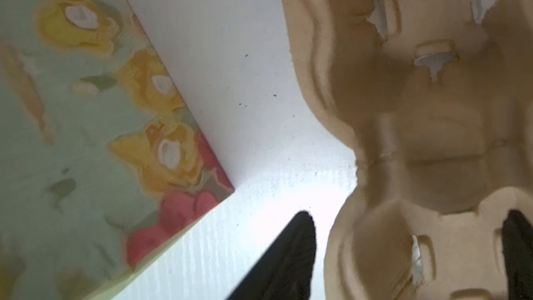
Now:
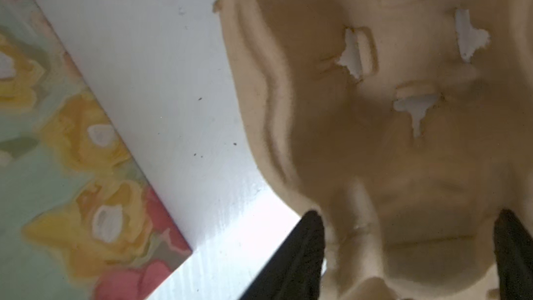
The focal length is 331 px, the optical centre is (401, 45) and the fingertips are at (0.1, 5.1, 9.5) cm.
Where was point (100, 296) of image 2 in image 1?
[165, 208]
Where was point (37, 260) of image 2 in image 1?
[119, 170]
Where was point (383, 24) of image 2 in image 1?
out of view
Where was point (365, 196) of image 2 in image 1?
[391, 129]
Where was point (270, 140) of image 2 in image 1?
[314, 73]
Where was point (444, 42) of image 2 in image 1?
[459, 6]
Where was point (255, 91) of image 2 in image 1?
[303, 30]
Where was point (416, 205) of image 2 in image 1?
[434, 133]
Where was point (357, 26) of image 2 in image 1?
out of view
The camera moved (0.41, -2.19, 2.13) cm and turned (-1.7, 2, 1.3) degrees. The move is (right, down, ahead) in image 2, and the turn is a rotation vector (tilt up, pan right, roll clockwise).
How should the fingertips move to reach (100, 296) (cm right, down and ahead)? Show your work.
Same point in image 1: (165, 208)
Lens distortion: small
Corrected for the turn = (165, 208) rotated by (1.7, -2, -1.3) degrees = (154, 205)
Shift in y = 205 − 296 = -91 px
Pixels from centre = 205 − 45 = 160 px
Depth = (focal length × move down − pixels from centre × move ahead) / shift = (331 × (-2.19) − 160 × 2.13) / (-91) = (-724.89 − 340.8) / (-91) = -1065.69 / (-91) = 11.7 cm
Right of the camera ≈ -10.7 cm
Down from the camera ≈ 8.3 cm
From the fingertips = (right, down, depth) − fingertips = (-10.7, 8.3, 11.7) − (0.1, 5.1, 9.5) = (-10.8, 3.2, 2.2) cm
Between the fingers? no
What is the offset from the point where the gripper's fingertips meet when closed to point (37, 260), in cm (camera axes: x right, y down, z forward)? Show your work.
Same point in image 1: (119, 170)
Lens distortion: small
Corrected for the turn = (119, 170) rotated by (1.7, -2, -1.3) degrees = (105, 169)
Shift in y = 169 − 260 = -91 px
Pixels from centre = 169 − 45 = 124 px
Depth = (focal length × move down − pixels from centre × move ahead) / shift = (331 × (-2.19) − 124 × 2.13) / (-91) = (-724.89 − 264.12) / (-91) = -989.01 / (-91) = 10.9 cm
Right of the camera ≈ -12.0 cm
Down from the camera ≈ 6.6 cm
From the fingertips = (right, down, depth) − fingertips = (-12.0, 6.6, 10.9) − (0.1, 5.1, 9.5) = (-12.1, 1.5, 1.4) cm
Between the fingers? no
